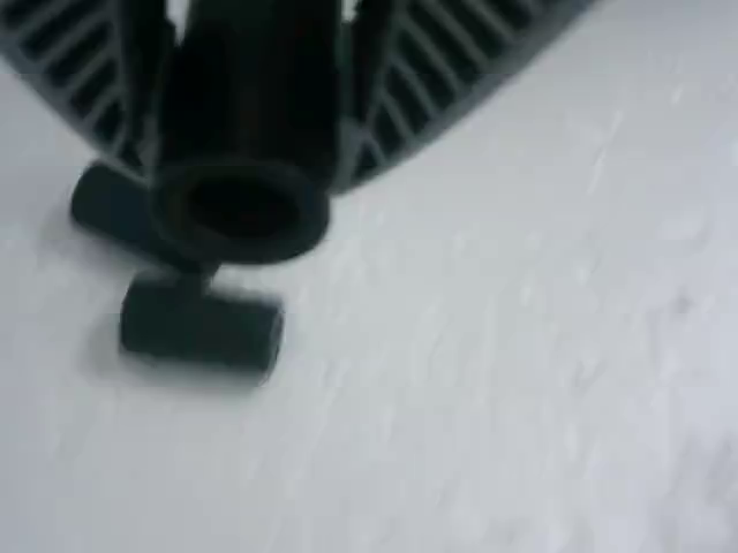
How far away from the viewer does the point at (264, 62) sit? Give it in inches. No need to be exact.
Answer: The depth is 3 in.
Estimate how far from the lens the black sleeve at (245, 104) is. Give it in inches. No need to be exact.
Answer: Depth: 3 in.
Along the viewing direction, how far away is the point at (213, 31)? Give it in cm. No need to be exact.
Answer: 8 cm or so.
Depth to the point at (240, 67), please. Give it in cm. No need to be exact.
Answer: About 8 cm.
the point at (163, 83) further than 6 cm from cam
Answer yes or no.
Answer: Yes
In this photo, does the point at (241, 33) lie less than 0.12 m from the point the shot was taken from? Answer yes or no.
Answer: Yes
